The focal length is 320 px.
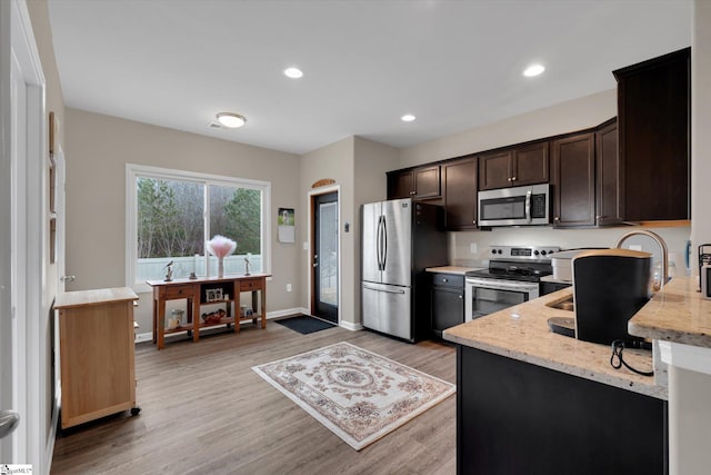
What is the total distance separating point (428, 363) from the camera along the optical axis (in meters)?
3.21

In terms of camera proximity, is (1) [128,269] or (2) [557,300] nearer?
(2) [557,300]

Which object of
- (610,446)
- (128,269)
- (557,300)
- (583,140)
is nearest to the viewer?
(610,446)

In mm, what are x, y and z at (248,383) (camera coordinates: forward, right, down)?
(2773, -927, 1259)

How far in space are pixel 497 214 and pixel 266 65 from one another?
279cm

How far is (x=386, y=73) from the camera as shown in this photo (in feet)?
9.16

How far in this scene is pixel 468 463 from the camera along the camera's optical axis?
1.25 metres

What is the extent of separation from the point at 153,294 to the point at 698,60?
4.91m

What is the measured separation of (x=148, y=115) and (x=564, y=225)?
4.68 m

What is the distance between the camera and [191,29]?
219 centimetres

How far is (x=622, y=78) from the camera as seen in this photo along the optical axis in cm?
199

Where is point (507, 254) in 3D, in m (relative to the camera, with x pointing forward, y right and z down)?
(3.80, 1.80, 0.20)

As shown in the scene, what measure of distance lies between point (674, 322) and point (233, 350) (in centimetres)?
369

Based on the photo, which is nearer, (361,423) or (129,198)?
(361,423)

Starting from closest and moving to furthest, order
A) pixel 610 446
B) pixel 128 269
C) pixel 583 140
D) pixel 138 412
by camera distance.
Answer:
pixel 610 446
pixel 138 412
pixel 583 140
pixel 128 269

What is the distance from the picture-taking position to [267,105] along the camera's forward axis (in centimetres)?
342

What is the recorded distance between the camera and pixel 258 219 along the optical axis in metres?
5.02

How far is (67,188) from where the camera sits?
3.44 meters

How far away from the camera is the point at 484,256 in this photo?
4.04 meters

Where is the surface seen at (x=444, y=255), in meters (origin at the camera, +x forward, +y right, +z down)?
(4.33, 1.21, 0.24)

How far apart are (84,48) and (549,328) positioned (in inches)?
138

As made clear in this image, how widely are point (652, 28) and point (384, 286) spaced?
3256 millimetres

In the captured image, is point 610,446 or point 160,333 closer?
point 610,446
